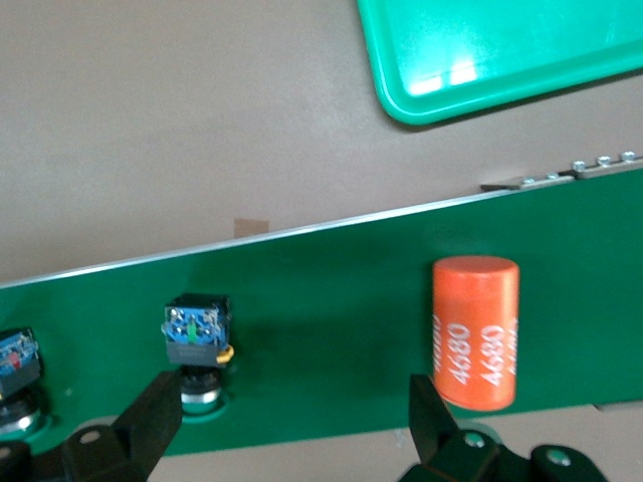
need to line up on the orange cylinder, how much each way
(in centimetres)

9.5 centimeters right and 0.5 centimeters up in the tool frame.

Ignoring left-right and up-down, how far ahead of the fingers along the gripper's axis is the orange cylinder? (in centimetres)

5.0 centimeters or so.

